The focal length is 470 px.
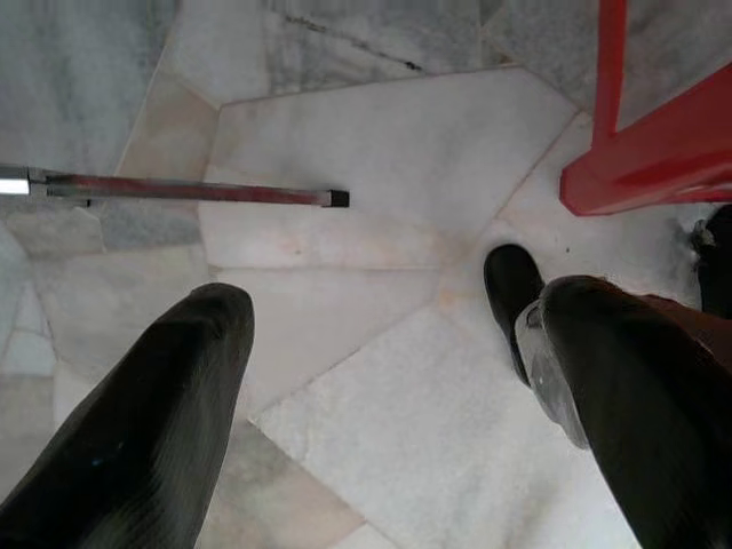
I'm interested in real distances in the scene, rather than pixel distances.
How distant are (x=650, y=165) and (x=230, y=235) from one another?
1.706 feet

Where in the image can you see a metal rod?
(170, 189)

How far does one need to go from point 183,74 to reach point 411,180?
357mm

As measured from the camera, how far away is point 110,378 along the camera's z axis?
2.56 inches

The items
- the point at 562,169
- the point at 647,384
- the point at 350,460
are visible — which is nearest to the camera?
the point at 647,384

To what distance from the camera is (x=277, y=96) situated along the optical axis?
25.05 inches

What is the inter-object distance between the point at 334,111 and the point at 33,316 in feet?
1.932

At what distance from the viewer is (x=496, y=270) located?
0.597 metres

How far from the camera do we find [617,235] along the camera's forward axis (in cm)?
57.8

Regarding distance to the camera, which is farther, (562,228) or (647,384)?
(562,228)

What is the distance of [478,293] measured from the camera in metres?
0.619

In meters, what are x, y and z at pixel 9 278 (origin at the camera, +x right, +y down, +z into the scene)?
(-0.584, 0.007, 0.753)

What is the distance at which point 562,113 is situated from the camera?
57.8cm

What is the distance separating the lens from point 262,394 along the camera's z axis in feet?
2.264

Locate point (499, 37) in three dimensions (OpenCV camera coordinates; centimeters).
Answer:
(16.2, -29.7, 58.0)

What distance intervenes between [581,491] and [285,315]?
1.539 feet

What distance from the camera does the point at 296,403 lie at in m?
0.682

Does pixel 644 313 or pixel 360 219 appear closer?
pixel 644 313
